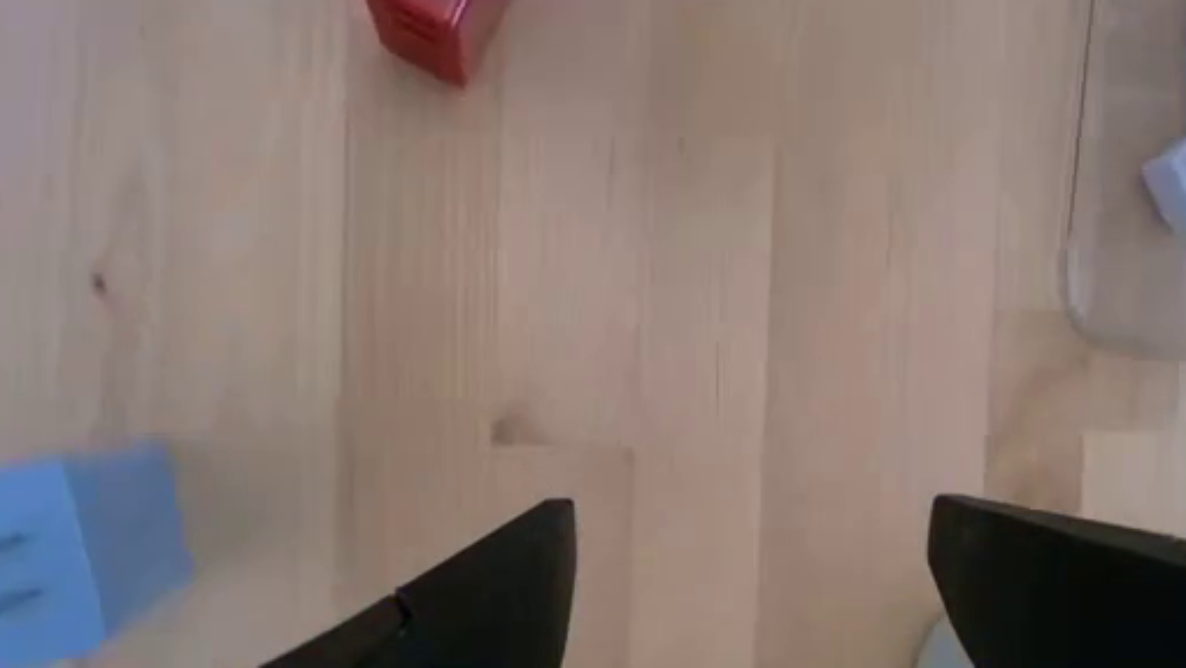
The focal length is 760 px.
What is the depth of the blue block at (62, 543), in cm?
17.7
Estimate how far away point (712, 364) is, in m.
0.267
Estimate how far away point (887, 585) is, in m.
0.290
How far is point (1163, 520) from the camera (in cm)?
32.4
